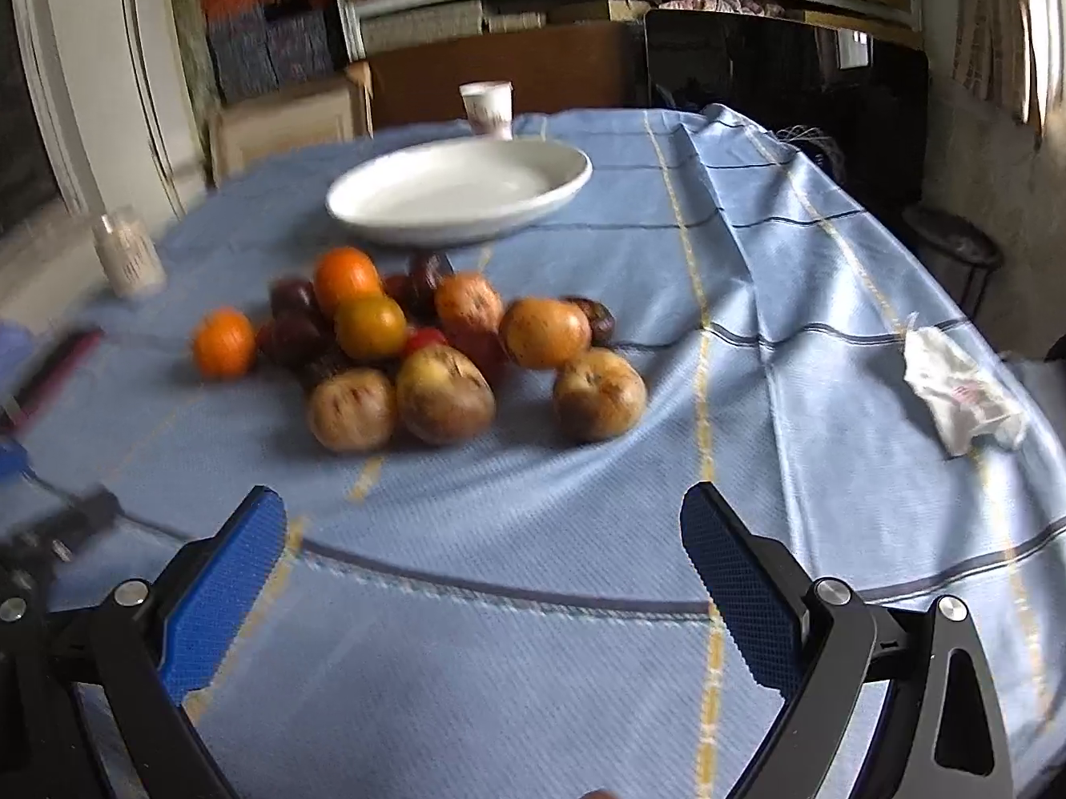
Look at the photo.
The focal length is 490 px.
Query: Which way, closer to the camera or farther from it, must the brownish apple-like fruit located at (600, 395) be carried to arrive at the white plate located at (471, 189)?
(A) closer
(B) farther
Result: (B)
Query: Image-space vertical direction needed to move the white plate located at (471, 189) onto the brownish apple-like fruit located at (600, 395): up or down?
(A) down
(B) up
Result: (A)
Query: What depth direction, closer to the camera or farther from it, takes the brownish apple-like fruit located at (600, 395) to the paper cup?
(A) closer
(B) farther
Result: (B)
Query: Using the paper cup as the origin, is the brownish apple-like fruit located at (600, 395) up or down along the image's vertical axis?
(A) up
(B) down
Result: (B)
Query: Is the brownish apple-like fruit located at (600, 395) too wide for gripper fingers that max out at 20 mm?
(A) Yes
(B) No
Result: (A)
